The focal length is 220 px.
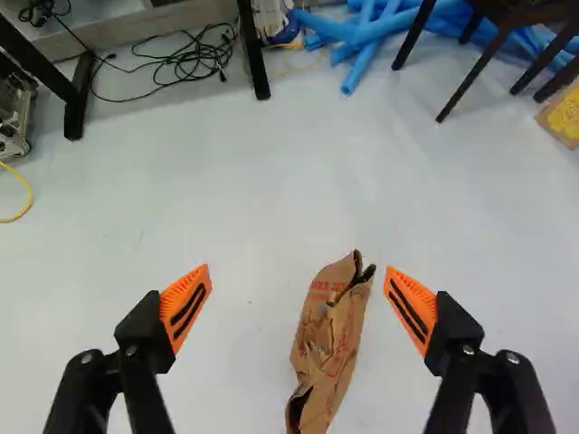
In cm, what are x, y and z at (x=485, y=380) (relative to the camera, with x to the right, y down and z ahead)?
(9.1, 7.5, 10.2)

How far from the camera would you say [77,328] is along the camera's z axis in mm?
738

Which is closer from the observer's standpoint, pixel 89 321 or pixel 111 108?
pixel 89 321

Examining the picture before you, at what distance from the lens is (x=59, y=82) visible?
3.011 ft

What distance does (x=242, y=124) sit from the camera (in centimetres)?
99.3

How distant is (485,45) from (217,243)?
168.8 cm

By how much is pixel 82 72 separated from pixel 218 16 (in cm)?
79.3

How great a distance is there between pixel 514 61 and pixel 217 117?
5.190 feet

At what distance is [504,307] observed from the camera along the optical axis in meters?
0.723

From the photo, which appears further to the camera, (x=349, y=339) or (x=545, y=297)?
(x=545, y=297)

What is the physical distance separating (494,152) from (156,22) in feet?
6.049

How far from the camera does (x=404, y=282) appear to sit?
15.0 cm

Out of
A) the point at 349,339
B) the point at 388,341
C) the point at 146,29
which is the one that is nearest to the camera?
the point at 349,339

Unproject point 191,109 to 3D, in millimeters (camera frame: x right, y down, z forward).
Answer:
(-522, -569, 1029)

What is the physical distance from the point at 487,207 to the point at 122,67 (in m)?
1.917

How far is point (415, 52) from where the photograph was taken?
111.1 centimetres

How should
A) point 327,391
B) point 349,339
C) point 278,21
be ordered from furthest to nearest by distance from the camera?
point 278,21, point 349,339, point 327,391

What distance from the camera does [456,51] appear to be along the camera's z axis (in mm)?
1110

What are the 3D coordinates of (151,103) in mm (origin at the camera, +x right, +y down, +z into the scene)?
(-735, -617, 1050)

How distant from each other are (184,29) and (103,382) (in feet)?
5.729

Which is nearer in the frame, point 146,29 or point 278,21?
point 278,21

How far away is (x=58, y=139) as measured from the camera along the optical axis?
3.283ft

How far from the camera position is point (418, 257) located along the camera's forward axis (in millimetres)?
782
